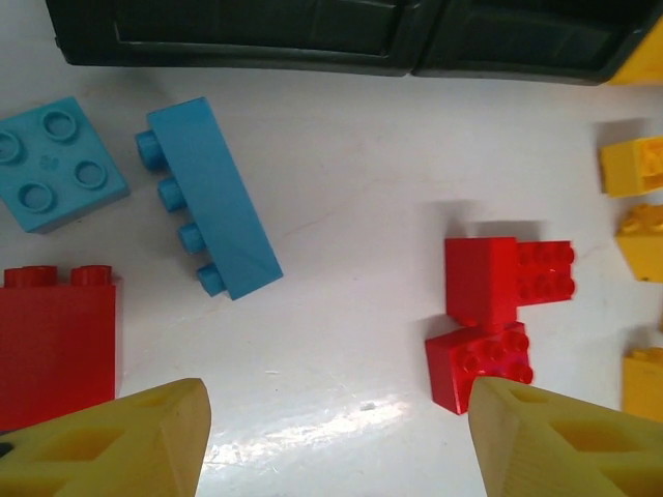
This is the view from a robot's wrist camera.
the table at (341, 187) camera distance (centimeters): 18
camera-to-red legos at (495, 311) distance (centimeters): 18
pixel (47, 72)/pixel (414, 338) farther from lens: pixel (414, 338)
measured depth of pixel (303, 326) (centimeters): 17
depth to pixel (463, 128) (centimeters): 21
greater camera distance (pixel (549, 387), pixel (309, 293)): pixel (549, 387)
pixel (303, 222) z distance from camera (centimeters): 17
